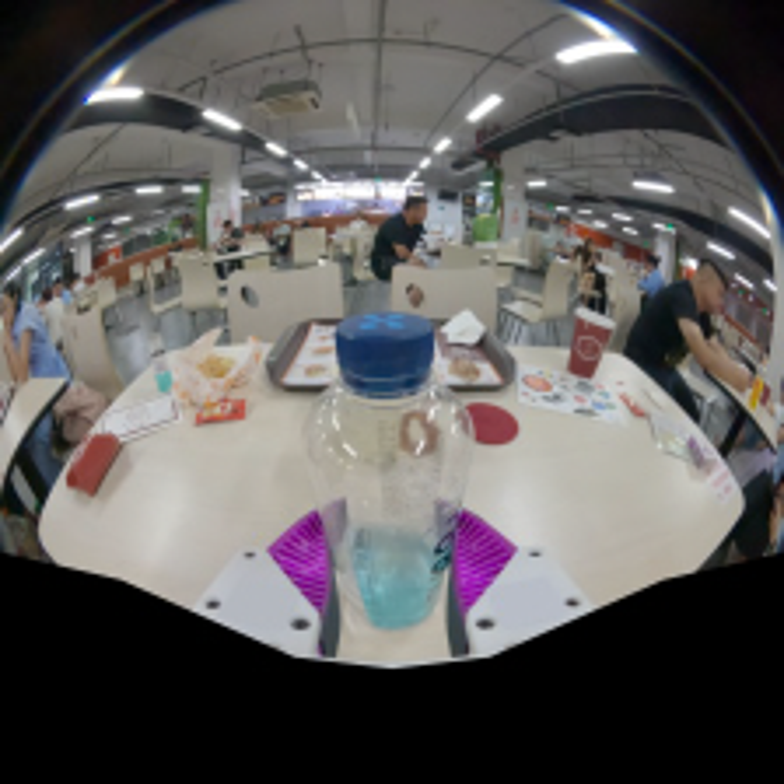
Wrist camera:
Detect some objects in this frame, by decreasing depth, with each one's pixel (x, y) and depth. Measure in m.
1. beige chair: [309, 243], 3.452 m
2. beige chair: [554, 306], 1.806 m
3. beige chair: [201, 281], 1.784 m
4. beige chair: [453, 257], 1.728 m
5. beige chair: [449, 292], 0.821 m
6. beige chair: [260, 306], 0.791 m
7. crumpled white napkin: [467, 330], 0.622 m
8. brown serving tray: [281, 355], 0.510 m
9. red paper cup: [593, 330], 0.474 m
10. small clear bottle: [162, 372], 0.415 m
11. red round coaster: [491, 425], 0.402 m
12. red sauce packet: [222, 411], 0.386 m
13. food in paper wrapper: [190, 386], 0.383 m

